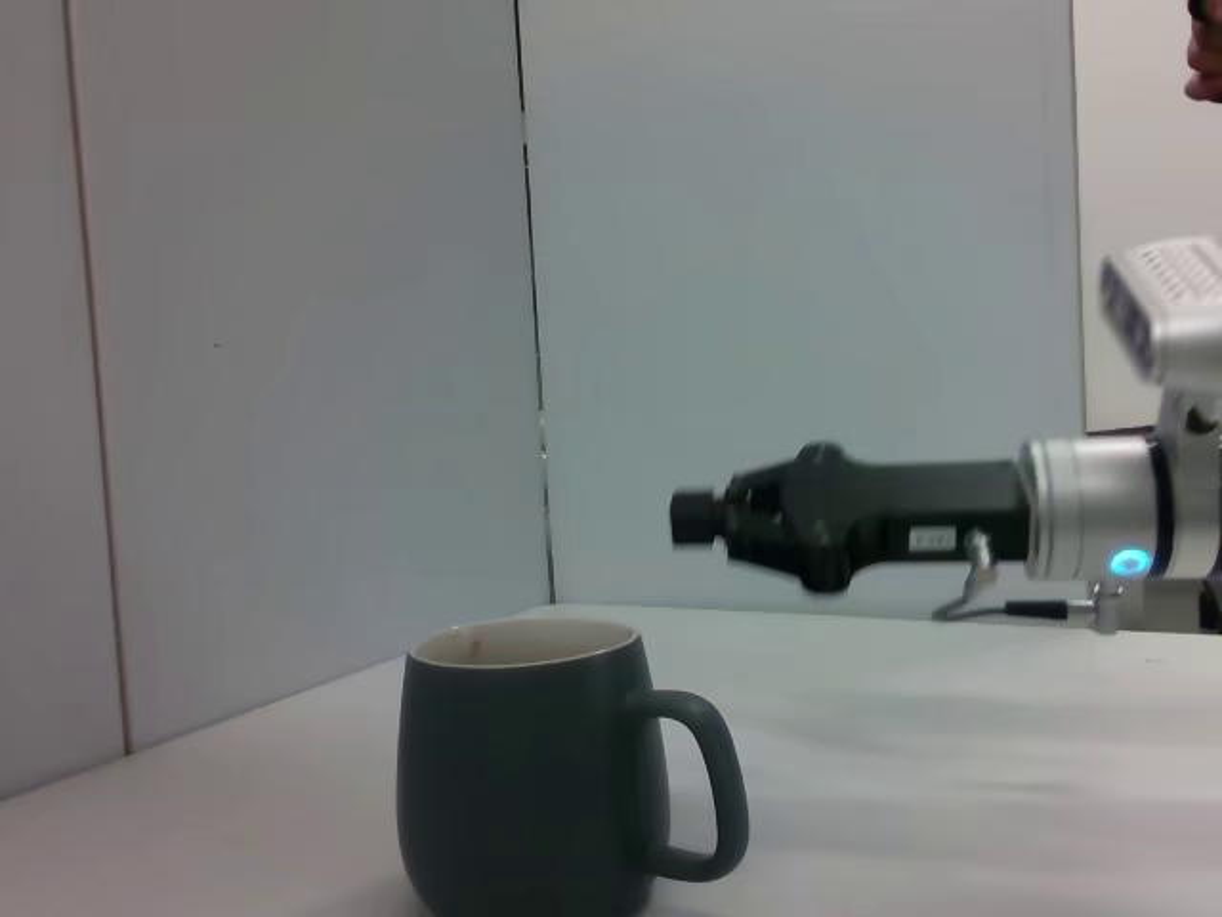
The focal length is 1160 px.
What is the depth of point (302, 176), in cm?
68.5
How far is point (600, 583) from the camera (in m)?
0.90
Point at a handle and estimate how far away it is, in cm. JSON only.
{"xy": [676, 864], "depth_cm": 36.2}
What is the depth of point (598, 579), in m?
0.90
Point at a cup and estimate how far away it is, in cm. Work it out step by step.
Position in the image: (531, 763)
Edges: (400, 767), (737, 767)
Apparent span = 737 - 400 = 337 px
Physical span ≈ 10.8 cm
Depth = focal length × physical span / apparent span = 1160 × 10.8 / 337 = 37.2 cm
